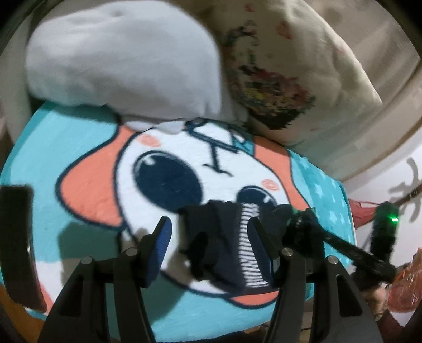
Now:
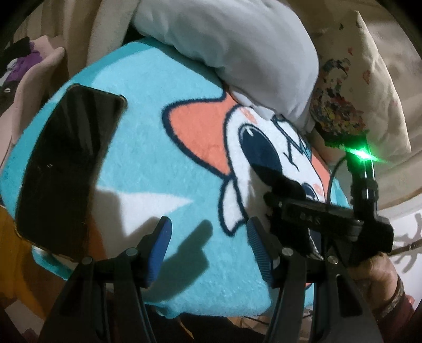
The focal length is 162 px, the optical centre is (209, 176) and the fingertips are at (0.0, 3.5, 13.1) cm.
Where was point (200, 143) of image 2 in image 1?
[89, 203]
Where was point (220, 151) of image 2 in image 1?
[109, 203]
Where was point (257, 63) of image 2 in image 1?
[123, 86]
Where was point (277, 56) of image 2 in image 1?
[140, 65]
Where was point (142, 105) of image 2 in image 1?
[42, 185]
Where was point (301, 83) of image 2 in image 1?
[193, 79]
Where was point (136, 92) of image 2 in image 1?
[36, 174]
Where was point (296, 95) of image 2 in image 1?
[195, 94]
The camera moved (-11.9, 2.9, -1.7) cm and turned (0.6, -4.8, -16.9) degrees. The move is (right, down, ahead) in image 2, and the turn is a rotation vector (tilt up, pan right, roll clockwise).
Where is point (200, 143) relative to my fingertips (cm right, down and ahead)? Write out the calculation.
Match in image 1: (89, 203)
Lens distortion: too large to triangulate
Estimated depth ≈ 17.8 cm
Right of the camera = (x − centre x) × depth / focal length = (200 − 209) × 17.8 / 162 = -1.0 cm
Down from the camera = (y − centre y) × depth / focal length = (143 − 176) × 17.8 / 162 = -3.6 cm
Offset = (right, down, depth) − fingertips = (-1.0, -3.6, 17.8) − (0.0, 3.5, 13.1) = (-1.0, -7.1, 4.7) cm
Between the fingers? no
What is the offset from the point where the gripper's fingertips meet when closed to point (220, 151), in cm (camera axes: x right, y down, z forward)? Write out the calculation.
Match in image 1: (109, 203)
Lens distortion: too large to triangulate
Estimated depth ≈ 19.1 cm
Right of the camera = (x − centre x) × depth / focal length = (220 − 209) × 19.1 / 162 = 1.3 cm
Down from the camera = (y − centre y) × depth / focal length = (151 − 176) × 19.1 / 162 = -2.9 cm
Offset = (right, down, depth) − fingertips = (1.3, -2.9, 19.1) − (0.0, 3.5, 13.1) = (1.3, -6.4, 6.0) cm
Between the fingers? no
